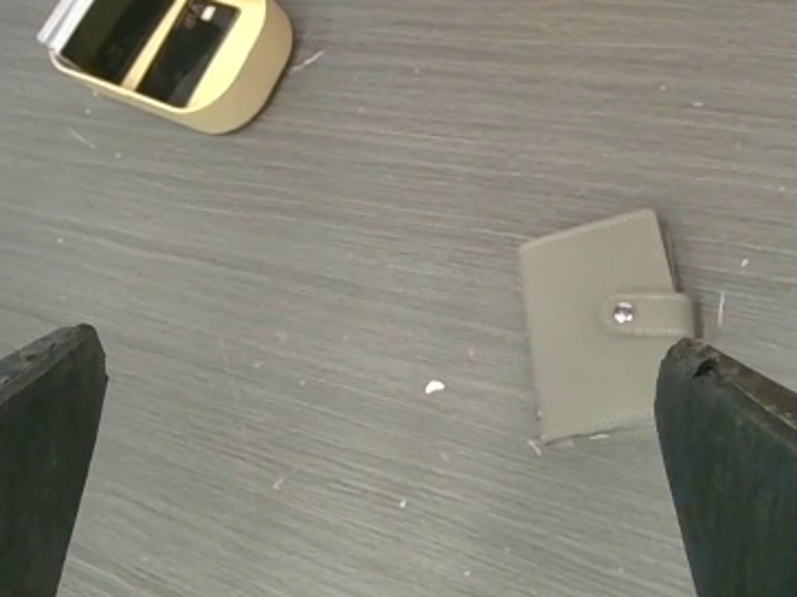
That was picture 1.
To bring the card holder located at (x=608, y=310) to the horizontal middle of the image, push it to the left.
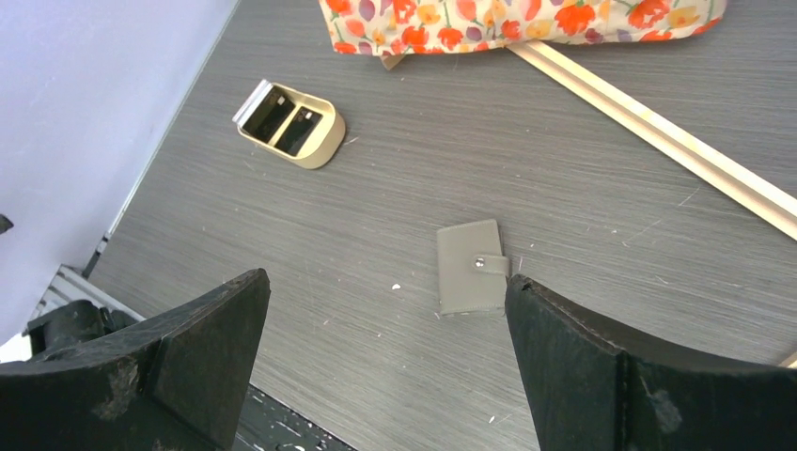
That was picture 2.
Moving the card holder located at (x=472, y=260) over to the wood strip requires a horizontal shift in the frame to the right.
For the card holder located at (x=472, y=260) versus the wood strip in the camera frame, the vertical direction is down.
